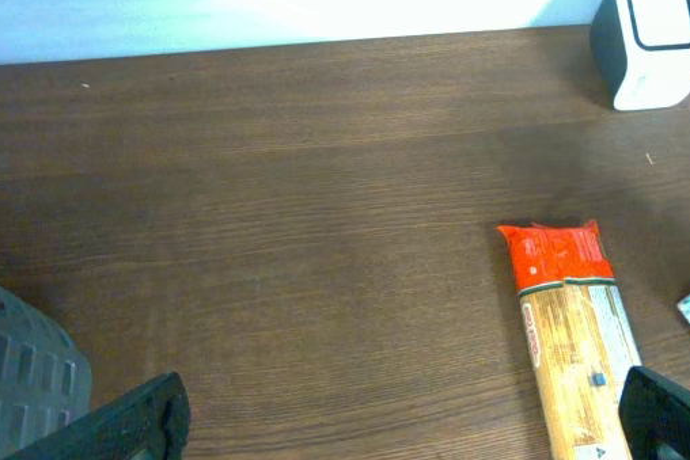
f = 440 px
the grey basket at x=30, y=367 left or right of hand	left
tool tip to the grey basket along axis (mm)	127
